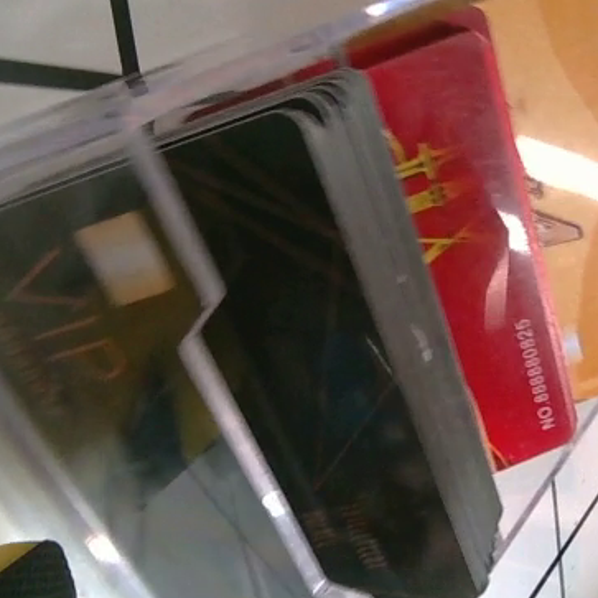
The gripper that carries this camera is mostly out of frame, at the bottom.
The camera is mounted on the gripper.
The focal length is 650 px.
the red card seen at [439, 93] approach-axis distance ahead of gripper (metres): 0.044
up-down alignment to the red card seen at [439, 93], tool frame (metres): up: 0.061
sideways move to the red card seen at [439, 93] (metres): right: 0.009
